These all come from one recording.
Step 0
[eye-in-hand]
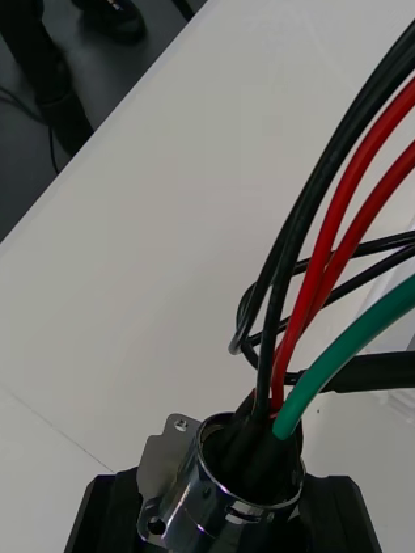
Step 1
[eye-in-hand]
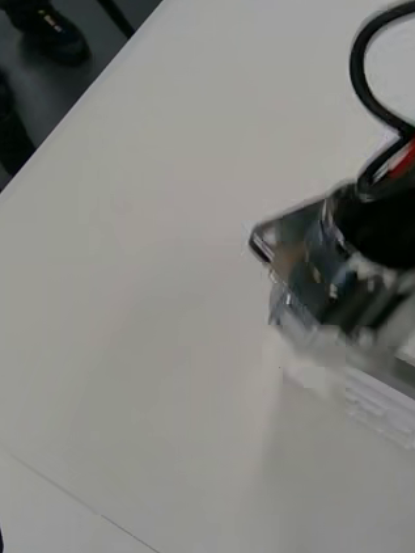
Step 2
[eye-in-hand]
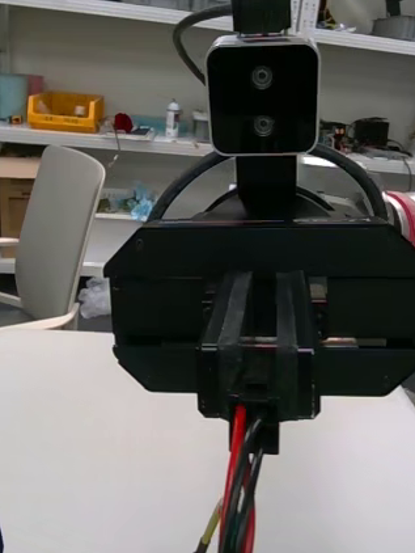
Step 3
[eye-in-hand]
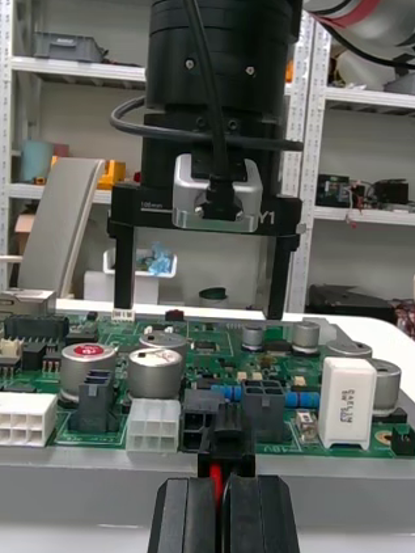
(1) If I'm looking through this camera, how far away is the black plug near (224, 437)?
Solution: Roughly 12.6 cm from the viewpoint.
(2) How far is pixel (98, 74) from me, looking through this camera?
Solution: 228.9 cm or so.
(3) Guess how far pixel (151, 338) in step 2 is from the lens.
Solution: Approximately 20.4 cm.
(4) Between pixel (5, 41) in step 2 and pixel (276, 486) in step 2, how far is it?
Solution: Around 255.3 cm.
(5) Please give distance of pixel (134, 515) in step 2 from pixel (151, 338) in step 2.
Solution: Approximately 46.9 cm.
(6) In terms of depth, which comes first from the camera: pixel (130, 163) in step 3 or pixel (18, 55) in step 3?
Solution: Pretty sure it's pixel (18, 55) in step 3.
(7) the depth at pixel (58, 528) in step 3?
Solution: 15.0 cm.
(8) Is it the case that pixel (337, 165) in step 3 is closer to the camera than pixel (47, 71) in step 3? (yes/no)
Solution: No.
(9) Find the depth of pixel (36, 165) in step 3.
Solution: Its depth is about 254.2 cm.
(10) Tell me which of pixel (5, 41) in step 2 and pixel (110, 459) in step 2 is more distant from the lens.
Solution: I'd go with pixel (5, 41) in step 2.
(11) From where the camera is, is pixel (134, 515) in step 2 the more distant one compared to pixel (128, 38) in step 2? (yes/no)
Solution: No.
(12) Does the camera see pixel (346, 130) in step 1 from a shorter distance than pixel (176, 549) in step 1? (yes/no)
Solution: No.
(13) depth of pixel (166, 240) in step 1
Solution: It's roughly 39.2 cm from the lens.
